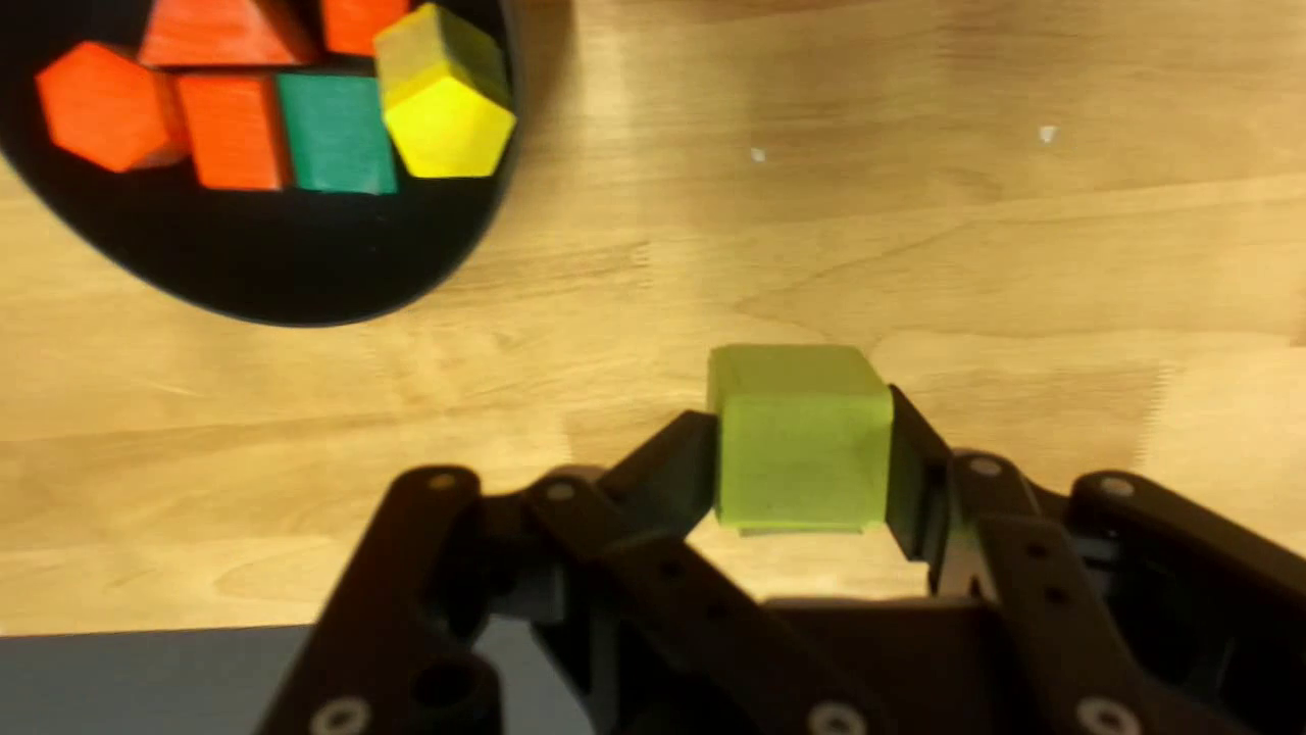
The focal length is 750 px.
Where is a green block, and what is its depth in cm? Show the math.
Pixel: (800, 399)
Edge pixels: (720, 437), (890, 437)
Size in the image = 890 − 720 = 170 px
Actual size ≈ 3.2 cm
Distance from the camera = focal length × actual size ÷ size in the image = 750 × 3.2 ÷ 170 = 14.1 cm
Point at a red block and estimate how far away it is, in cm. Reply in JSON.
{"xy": [115, 124], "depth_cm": 24.0}
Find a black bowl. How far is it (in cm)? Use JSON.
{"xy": [297, 258], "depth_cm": 28.4}
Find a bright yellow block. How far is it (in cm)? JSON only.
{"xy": [442, 72], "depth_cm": 22.1}
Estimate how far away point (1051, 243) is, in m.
0.30
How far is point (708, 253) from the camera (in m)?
0.31
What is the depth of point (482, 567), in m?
0.10
